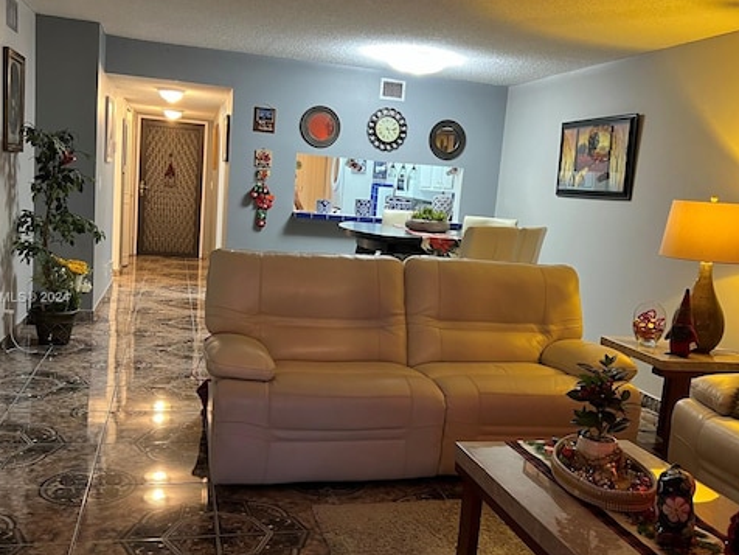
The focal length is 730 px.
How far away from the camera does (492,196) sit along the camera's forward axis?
760cm

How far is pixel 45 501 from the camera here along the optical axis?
9.04ft

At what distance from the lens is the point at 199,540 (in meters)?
2.55

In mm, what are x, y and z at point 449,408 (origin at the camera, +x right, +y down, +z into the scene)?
(345, 564, 3160)

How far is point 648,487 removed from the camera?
6.79 ft

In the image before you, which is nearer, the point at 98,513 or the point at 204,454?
the point at 98,513

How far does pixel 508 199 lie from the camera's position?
24.1 ft

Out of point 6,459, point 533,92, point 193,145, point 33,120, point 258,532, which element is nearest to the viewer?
point 258,532

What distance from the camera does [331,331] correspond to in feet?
11.4

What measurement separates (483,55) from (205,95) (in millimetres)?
3397

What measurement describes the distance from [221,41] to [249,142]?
106cm

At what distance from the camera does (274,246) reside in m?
7.19

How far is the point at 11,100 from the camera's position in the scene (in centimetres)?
482

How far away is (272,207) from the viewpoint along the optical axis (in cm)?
709

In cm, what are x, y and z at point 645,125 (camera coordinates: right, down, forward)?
(193, -106, 518)

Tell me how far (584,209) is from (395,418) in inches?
135

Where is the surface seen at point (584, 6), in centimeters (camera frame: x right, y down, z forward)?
(120, -150, 413)

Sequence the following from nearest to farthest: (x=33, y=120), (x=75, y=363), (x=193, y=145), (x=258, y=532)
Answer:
(x=258, y=532), (x=75, y=363), (x=33, y=120), (x=193, y=145)

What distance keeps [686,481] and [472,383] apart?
4.77 feet

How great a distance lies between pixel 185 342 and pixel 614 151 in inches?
138

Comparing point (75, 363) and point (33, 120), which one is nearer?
point (75, 363)

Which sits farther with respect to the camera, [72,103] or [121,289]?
[121,289]

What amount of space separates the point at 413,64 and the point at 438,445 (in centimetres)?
375
